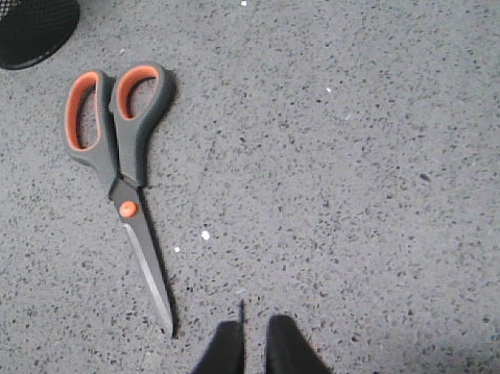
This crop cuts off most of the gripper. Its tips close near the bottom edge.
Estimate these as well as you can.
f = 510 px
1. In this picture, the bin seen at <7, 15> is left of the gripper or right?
Left, no doubt.
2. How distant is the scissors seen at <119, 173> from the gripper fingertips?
0.215 metres away.
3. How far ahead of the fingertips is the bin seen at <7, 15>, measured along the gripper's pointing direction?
I'd say 0.314 metres.
